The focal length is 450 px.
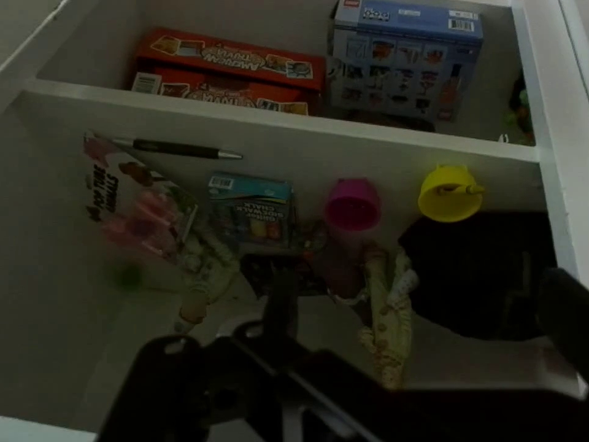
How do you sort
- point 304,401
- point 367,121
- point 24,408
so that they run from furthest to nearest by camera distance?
point 367,121 > point 24,408 > point 304,401

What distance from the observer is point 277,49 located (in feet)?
2.35

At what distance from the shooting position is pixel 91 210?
60.6cm

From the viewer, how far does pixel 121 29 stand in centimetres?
64.4

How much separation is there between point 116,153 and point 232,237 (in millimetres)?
155

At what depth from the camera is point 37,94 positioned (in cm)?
46.4

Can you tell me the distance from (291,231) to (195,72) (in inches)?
11.82

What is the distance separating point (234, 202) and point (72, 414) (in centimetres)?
43.3

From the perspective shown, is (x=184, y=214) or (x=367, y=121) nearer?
(x=184, y=214)

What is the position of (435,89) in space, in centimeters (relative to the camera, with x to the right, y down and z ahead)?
(19.8, -18.5, 61.8)

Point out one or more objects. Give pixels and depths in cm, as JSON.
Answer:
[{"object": "figurine", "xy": [391, 326], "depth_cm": 49.0}, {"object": "pink bowl", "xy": [353, 205], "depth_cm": 45.9}, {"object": "pen", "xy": [179, 149], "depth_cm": 47.7}, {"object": "chalk box", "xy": [252, 209], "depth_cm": 49.6}]

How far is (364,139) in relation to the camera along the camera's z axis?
428mm

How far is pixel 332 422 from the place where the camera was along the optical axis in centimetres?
8.2

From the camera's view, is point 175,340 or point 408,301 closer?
point 175,340

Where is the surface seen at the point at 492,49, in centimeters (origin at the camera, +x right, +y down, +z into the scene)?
(27.9, -24.2, 61.4)

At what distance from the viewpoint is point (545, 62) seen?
0.44 metres

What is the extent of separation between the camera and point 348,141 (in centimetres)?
43.5

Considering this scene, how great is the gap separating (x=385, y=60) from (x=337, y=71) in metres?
0.07
